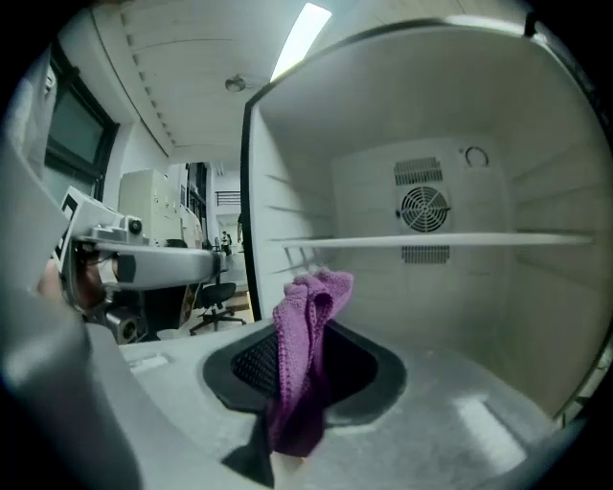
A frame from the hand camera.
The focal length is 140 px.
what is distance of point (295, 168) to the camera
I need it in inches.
7.7 inches.
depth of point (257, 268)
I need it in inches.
6.0 inches.
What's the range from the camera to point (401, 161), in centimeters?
21.9 centimeters.
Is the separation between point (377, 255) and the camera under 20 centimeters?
Nope.
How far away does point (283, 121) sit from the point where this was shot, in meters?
0.158 meters.
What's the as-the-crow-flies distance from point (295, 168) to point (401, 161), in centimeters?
19.9 centimeters.
